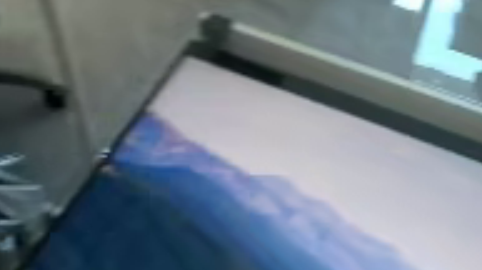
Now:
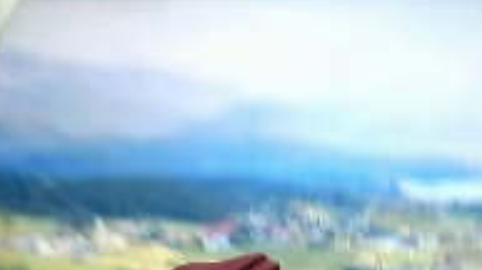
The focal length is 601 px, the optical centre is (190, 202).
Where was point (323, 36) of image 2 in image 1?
out of view
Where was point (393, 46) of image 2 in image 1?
out of view
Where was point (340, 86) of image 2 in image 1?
out of view
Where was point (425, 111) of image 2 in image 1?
out of view
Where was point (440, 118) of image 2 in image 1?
out of view
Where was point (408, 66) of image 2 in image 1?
out of view
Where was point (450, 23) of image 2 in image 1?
out of view
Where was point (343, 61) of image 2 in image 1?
out of view
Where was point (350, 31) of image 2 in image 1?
out of view
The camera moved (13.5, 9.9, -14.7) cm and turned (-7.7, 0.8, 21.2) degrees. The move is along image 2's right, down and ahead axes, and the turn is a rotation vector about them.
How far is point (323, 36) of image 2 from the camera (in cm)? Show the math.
In image 1: out of view, so can't triangulate
Depth by eye ≈ 78.0 cm
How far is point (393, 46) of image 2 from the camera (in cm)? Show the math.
In image 1: out of view, so can't triangulate
Depth by eye ≈ 75.2 cm
